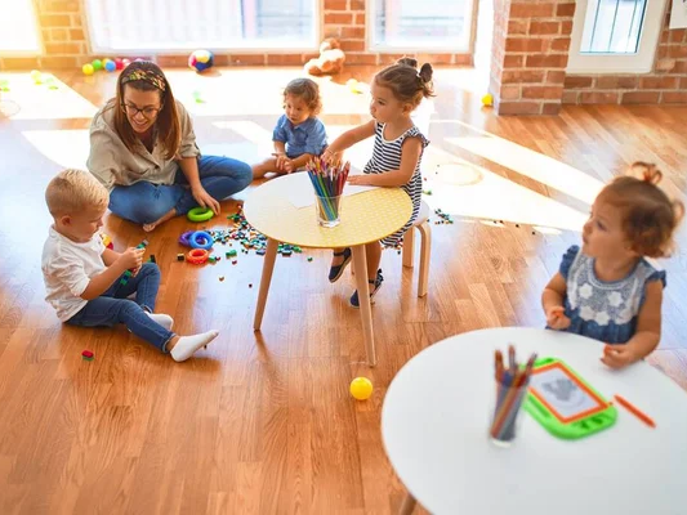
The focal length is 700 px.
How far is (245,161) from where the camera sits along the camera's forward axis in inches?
129

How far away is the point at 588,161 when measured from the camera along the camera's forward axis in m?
3.38

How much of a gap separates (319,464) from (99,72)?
3.65 meters

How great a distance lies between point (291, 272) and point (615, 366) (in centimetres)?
144

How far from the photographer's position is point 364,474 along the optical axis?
5.52 feet

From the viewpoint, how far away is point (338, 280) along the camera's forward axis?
2454mm

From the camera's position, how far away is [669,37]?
12.9ft

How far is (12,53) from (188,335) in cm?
330

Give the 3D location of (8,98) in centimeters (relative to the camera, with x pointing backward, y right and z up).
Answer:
(-408, -195, 92)

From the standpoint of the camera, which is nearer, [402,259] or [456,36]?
[402,259]

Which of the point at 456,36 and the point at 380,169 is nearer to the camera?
the point at 380,169

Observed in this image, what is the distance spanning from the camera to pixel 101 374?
6.63 ft

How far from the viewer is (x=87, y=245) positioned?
2070 millimetres

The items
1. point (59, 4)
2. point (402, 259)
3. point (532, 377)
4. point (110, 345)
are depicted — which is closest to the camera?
point (532, 377)

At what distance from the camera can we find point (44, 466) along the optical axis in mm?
1711

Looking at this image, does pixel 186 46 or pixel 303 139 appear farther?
pixel 186 46

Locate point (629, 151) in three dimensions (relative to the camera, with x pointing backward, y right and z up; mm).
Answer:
(-3483, 1443, 536)

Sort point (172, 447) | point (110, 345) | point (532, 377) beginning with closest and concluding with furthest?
point (532, 377), point (172, 447), point (110, 345)

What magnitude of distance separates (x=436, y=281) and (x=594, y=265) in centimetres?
106

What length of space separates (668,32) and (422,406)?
11.8 ft

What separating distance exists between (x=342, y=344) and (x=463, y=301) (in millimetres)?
468

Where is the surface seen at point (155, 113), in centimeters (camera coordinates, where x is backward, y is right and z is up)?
(-250, -67, 51)

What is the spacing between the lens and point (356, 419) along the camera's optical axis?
185cm
